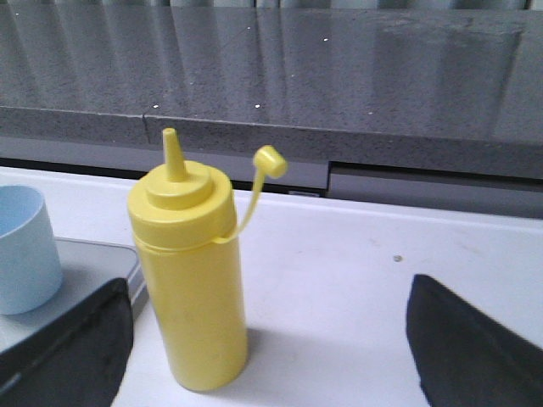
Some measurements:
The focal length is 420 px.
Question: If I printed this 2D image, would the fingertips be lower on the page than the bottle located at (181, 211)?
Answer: yes

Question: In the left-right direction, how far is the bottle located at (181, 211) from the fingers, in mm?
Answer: 52mm left

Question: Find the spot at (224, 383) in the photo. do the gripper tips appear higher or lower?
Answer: higher

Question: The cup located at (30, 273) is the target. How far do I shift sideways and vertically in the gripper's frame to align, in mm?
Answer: 180mm left; 94mm down

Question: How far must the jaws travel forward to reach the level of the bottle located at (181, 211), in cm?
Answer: roughly 11.3cm

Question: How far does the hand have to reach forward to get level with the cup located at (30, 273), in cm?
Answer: roughly 17.2cm

